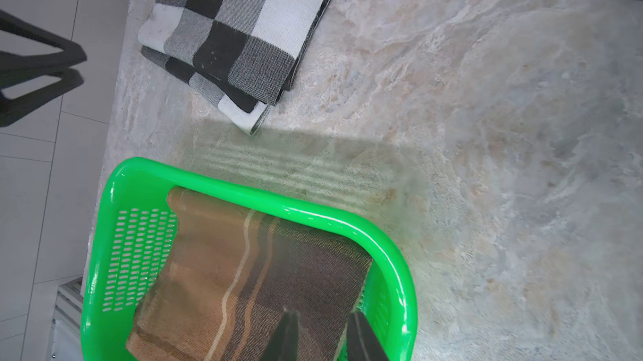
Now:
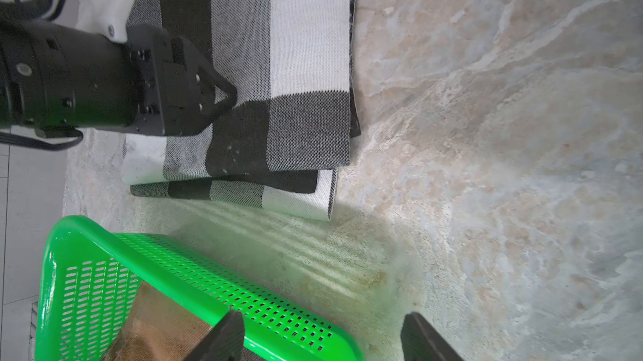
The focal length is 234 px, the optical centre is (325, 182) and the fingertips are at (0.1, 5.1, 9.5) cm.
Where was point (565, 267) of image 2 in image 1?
[535, 157]
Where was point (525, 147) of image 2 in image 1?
[496, 71]
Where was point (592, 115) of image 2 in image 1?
[540, 41]
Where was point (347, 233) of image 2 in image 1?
[361, 162]
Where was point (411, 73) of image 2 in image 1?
[406, 31]
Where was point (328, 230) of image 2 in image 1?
[345, 163]
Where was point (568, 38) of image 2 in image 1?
out of view
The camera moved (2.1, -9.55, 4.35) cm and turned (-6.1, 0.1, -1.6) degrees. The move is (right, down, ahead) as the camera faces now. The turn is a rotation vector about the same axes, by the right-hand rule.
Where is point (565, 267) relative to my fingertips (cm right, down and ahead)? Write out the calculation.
In image 1: (535, 157)
Lens distortion: small
Without the rotation = (535, 157) rotated by (6.1, -0.1, 1.6) degrees = (539, 137)
Shift in y = 137 - 267 = -130 px
Pixels from centre = 137 - 182 = -45 px
Depth = (focal length × move down - pixels from centre × move ahead) / shift = (234 × (-9.55) - (-45) × 4.35) / (-130) = (-2234.7 - (-195.75)) / (-130) = -2038.95 / (-130) = 15.7 cm
Right of the camera ≈ 16.2 cm
Down from the camera ≈ 5.4 cm
From the fingertips = (right, down, depth) - fingertips = (16.2, 5.4, 15.7) - (0.1, 5.1, 9.5) = (16.1, 0.3, 6.2) cm
Would the fingertips close on that exact spot? no
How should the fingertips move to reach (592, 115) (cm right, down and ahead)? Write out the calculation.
In image 1: (540, 41)
Lens distortion: small, but non-square pixels can throw off triangulation
Estimated depth ≈ 15.8 cm
Right of the camera ≈ 18.2 cm
Down from the camera ≈ -4.3 cm
From the fingertips = (right, down, depth) - fingertips = (18.2, -4.3, 15.8) - (0.1, 5.1, 9.5) = (18.1, -9.4, 6.3) cm
Would the fingertips close on that exact spot? no
